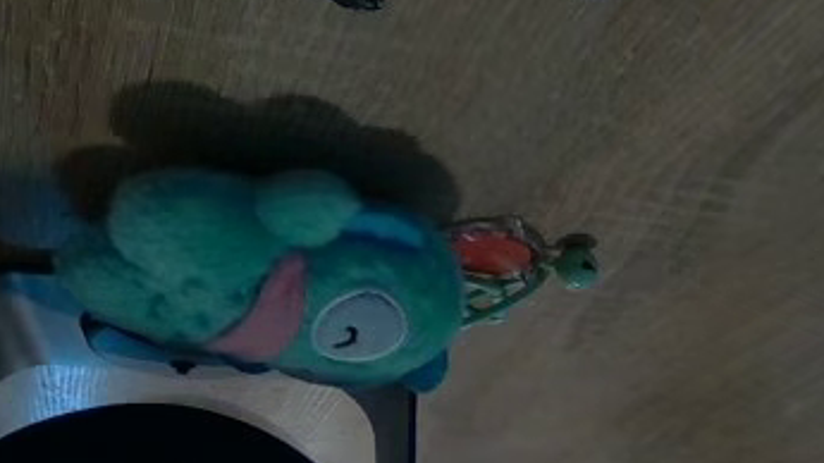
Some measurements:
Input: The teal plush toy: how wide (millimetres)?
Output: 50
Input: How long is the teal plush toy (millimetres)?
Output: 100
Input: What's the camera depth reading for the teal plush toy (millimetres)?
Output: 232
